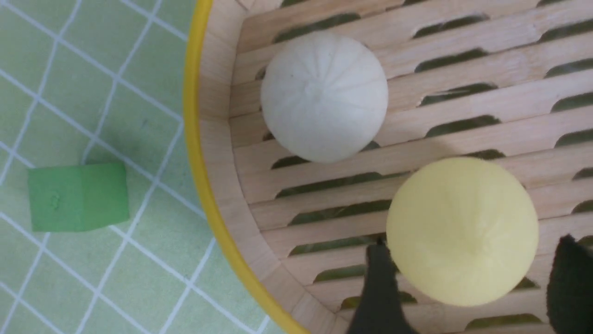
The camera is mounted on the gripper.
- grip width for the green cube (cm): 3.4
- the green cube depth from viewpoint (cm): 21.8
